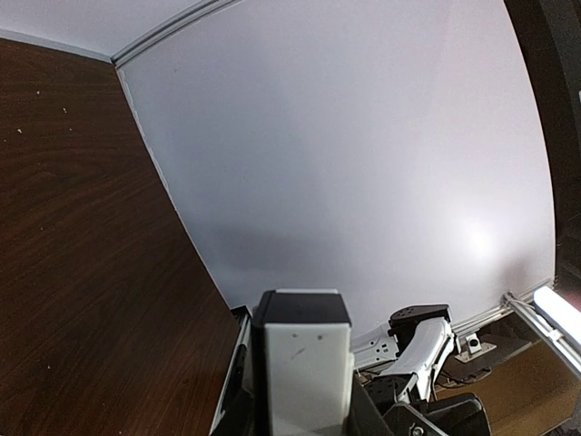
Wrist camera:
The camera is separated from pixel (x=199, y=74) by 61.2 cm.
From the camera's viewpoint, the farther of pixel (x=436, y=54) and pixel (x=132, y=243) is pixel (x=436, y=54).
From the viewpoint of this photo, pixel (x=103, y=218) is 40.0 cm away.
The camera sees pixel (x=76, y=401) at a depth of 23.4 cm.
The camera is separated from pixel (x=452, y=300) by 75.8 cm.
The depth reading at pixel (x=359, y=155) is 66.0 cm.
